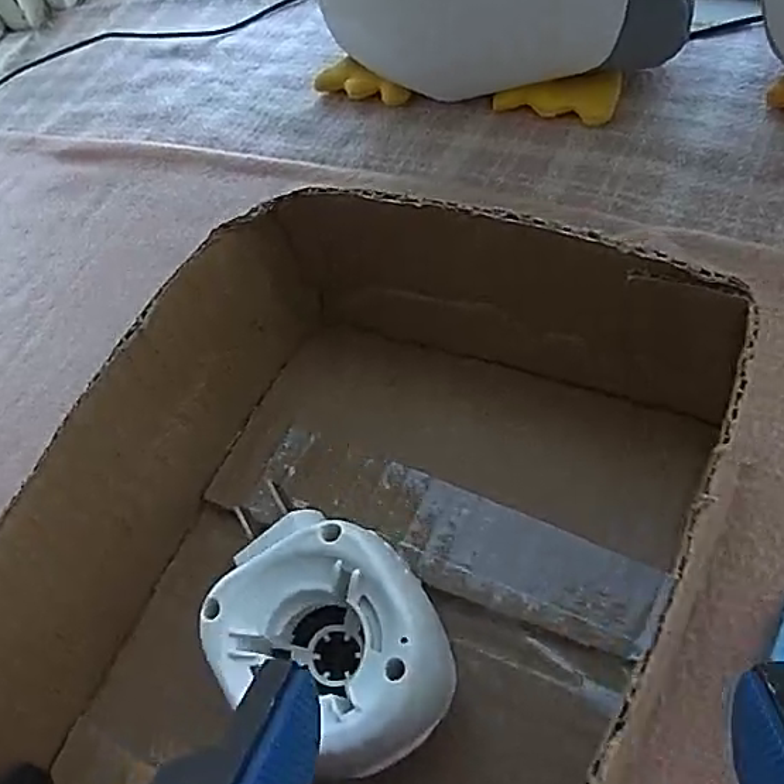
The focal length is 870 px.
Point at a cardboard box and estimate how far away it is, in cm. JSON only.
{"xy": [499, 393], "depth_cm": 27.5}
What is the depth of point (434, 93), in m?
0.37
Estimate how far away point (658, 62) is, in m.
0.34
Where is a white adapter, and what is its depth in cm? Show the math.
Location: (318, 591)
Endpoints: (239, 554), (424, 739)
Apparent size = √((424 - 239)² + (739 - 554)²) = 262 px
Actual size ≈ 6.1 cm
Distance from the camera = focal length × actual size / apparent size = 870 × 6.1 / 262 = 20.3 cm
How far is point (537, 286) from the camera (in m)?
0.25
